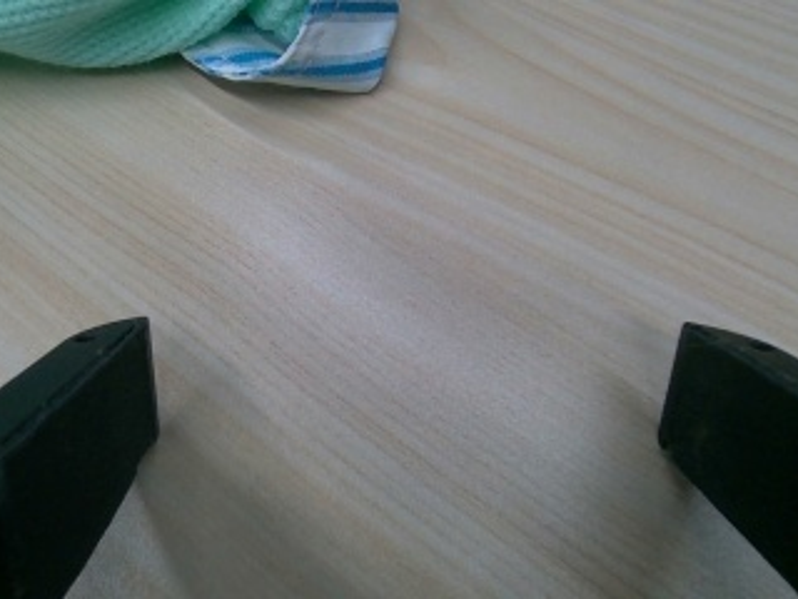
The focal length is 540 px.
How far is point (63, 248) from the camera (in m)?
0.116
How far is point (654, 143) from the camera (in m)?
0.130
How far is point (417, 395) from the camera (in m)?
0.101
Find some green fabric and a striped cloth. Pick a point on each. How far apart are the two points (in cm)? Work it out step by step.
Green fabric: at (61, 31), depth ≈ 12.9 cm
Striped cloth: at (332, 58), depth ≈ 13.0 cm
Difference across the image ≈ 6.6 cm
Depth difference = 13.0 - 12.9 = 0.1 cm
Total distance = √(difference across the image² + depth difference²) = √(6.6² + 0.1²) = 6.6 cm
